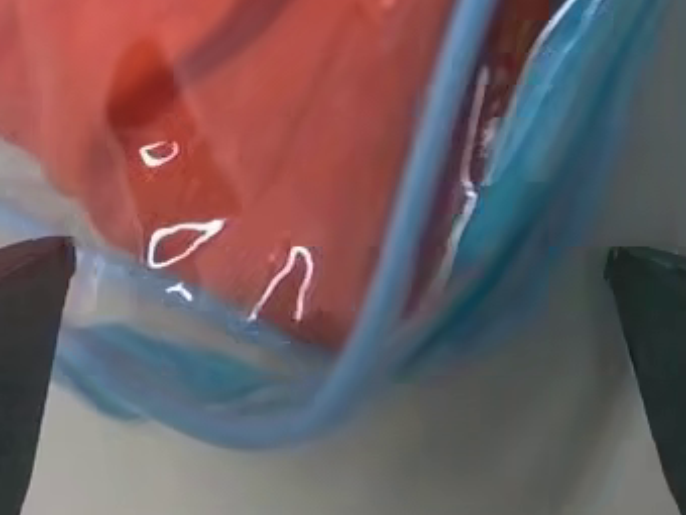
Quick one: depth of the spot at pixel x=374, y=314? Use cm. About 8.5 centimetres
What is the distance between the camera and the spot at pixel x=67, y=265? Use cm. About 9.3 centimetres
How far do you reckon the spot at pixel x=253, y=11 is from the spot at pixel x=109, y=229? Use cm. About 3.9 centimetres
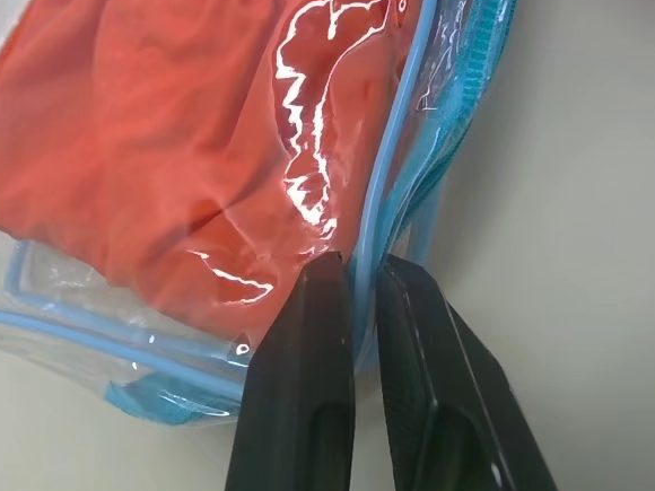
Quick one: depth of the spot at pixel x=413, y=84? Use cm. About 9.9 centimetres
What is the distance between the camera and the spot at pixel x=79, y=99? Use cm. About 15.5 centimetres
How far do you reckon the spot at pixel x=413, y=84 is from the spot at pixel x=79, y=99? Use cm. About 12.2 centimetres
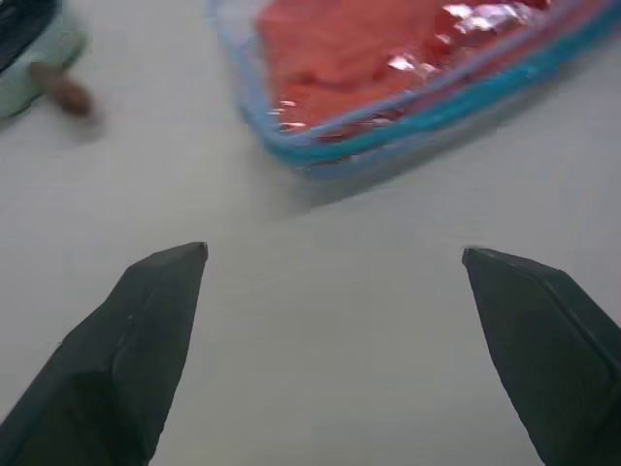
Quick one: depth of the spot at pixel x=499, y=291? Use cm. About 8.5 centimetres
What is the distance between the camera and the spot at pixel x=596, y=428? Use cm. About 5.8 centimetres
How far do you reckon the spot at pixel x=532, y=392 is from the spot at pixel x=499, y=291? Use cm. About 2.2 centimetres
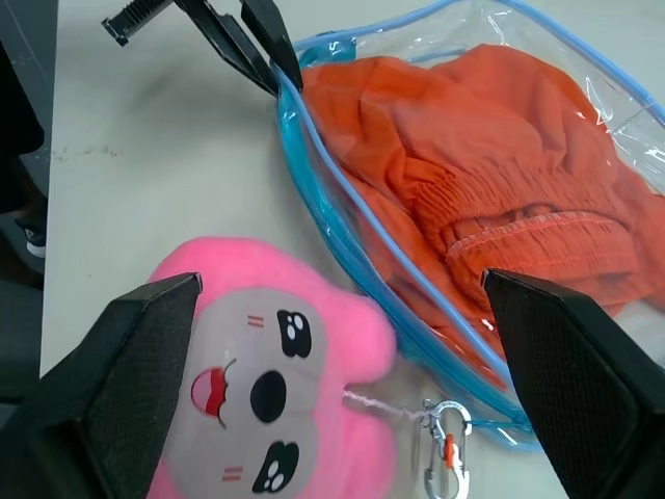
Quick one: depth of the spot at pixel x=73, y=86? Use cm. About 28.8 centimetres
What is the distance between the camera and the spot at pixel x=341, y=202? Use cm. About 18.9 centimetres
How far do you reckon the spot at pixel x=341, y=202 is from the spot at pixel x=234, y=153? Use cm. About 9.7 centimetres
